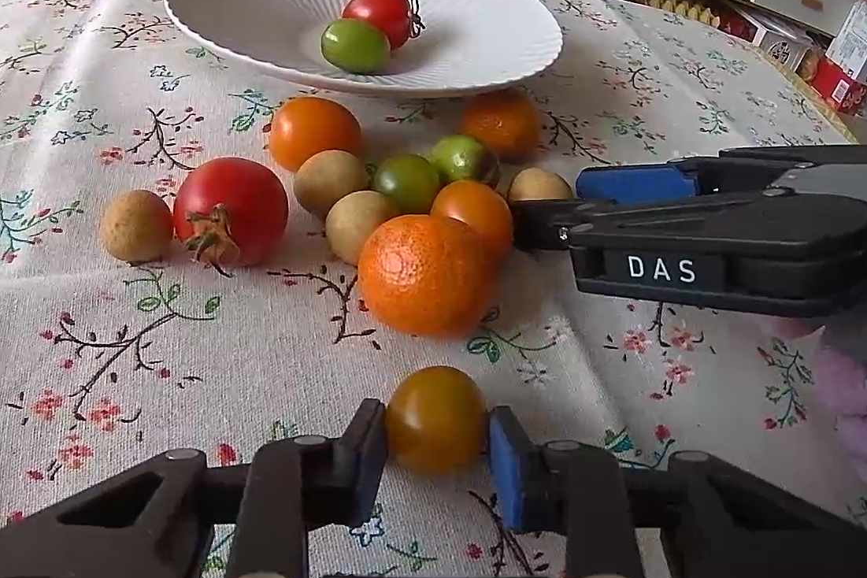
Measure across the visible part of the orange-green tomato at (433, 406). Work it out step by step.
Real span ≈ 2.7 cm
Endpoints: (428, 368), (444, 472)
Apparent span = √((444 - 428)² + (472 - 368)²) = 105 px
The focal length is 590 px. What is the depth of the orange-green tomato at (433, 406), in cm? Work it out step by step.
Distance = focal length · real span / apparent span = 590 · 2.7 / 105 = 15.2 cm
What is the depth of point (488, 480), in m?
0.160
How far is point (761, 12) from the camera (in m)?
1.402
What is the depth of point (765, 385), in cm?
20.1
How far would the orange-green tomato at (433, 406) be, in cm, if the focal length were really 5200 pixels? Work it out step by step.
Distance = focal length · real span / apparent span = 5200 · 2.7 / 105 = 133.7 cm
